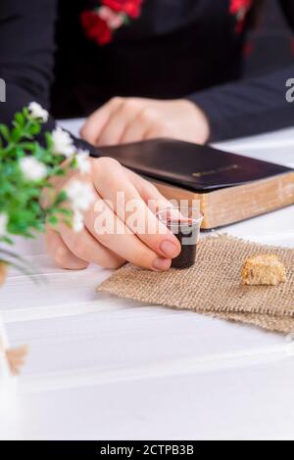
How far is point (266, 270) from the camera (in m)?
0.67
